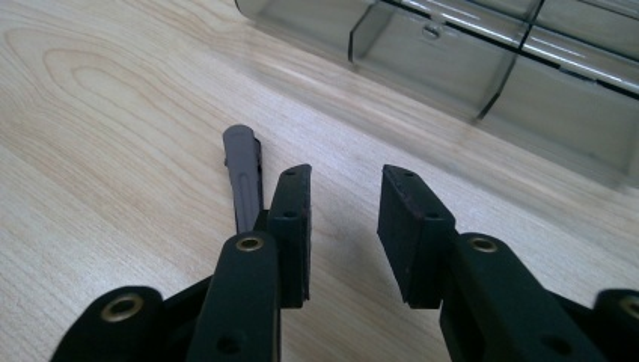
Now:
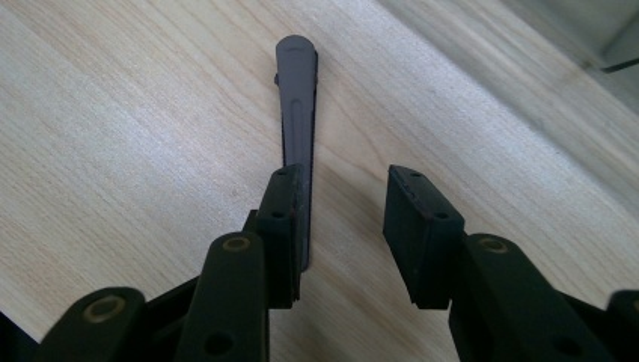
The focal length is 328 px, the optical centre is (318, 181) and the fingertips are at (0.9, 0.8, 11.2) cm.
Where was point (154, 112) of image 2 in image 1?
[118, 206]
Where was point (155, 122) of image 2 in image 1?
[118, 215]
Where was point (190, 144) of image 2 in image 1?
[150, 229]
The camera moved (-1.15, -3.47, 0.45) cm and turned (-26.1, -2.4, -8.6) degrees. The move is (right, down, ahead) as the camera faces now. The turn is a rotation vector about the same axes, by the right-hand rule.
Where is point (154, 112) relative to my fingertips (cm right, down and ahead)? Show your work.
In image 1: (118, 206)
Lens distortion: small
Without the rotation = (118, 206) rotated by (26.1, 2.4, 8.6) degrees = (129, 19)
Shift in y = 19 - 112 = -93 px
Pixels from centre = 19 - 181 = -162 px
Depth = (focal length × move down - pixels from centre × move ahead) / shift = (328 × (-3.47) - (-162) × 0.45) / (-93) = (-1138.16 - (-72.9)) / (-93) = -1065.26 / (-93) = 11.5 cm
Right of the camera = (x - centre x) × depth / focal length = (154 - 318) × 11.5 / 328 = -5.8 cm
Down from the camera = (y - centre y) × depth / focal length = (112 - 181) × 11.5 / 328 = -2.4 cm
From the fingertips = (right, down, depth) - fingertips = (-5.8, -2.4, 11.5) - (0.9, 0.8, 11.2) = (-6.7, -3.2, 0.3) cm
Is that point where the fingertips would close? no
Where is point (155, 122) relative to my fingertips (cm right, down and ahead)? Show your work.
In image 1: (118, 215)
Lens distortion: small
Without the rotation = (118, 215) rotated by (26.1, 2.4, 8.6) degrees = (130, 30)
Shift in y = 30 - 122 = -92 px
Pixels from centre = 30 - 181 = -151 px
Depth = (focal length × move down - pixels from centre × move ahead) / shift = (328 × (-3.47) - (-151) × 0.45) / (-92) = (-1138.16 - (-67.95)) / (-92) = -1070.21 / (-92) = 11.6 cm
Right of the camera = (x - centre x) × depth / focal length = (155 - 318) × 11.6 / 328 = -5.8 cm
Down from the camera = (y - centre y) × depth / focal length = (122 - 181) × 11.6 / 328 = -2.1 cm
From the fingertips = (right, down, depth) - fingertips = (-5.8, -2.1, 11.6) - (0.9, 0.8, 11.2) = (-6.7, -2.9, 0.4) cm
Is that point where the fingertips would close? no
